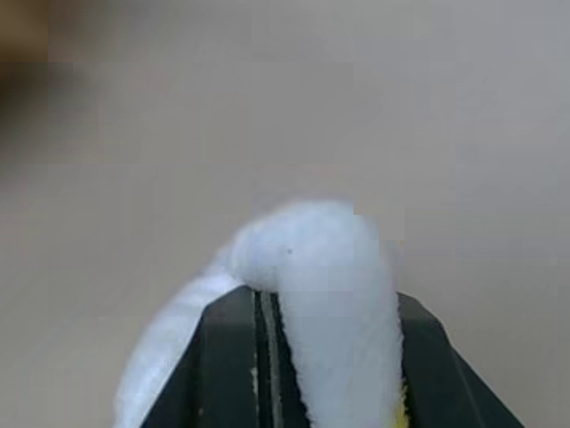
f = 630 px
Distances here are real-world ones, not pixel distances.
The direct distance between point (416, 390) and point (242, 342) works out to 2 cm.
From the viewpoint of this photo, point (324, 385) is 6 cm away.
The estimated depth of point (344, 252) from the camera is 7 cm.
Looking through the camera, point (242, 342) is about 7 cm away.
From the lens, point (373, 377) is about 6 cm away.
